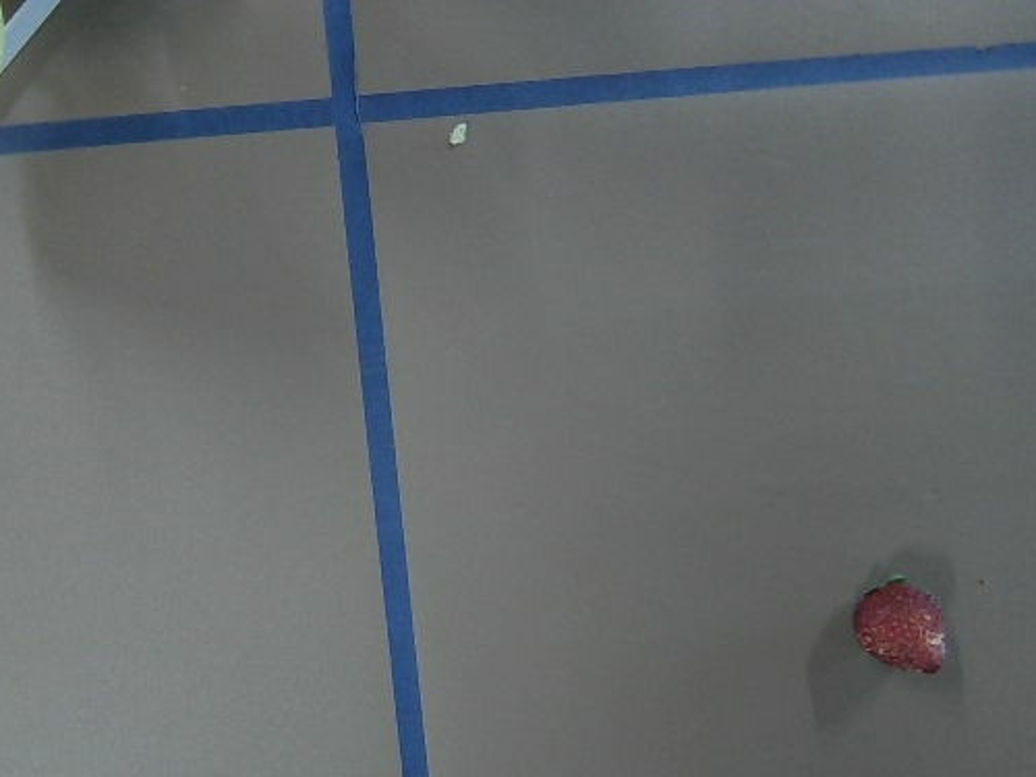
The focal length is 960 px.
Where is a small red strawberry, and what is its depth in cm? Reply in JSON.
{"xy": [898, 618], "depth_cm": 34.1}
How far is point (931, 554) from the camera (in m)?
0.367
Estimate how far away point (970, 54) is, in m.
0.353
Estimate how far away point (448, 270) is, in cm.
35.0
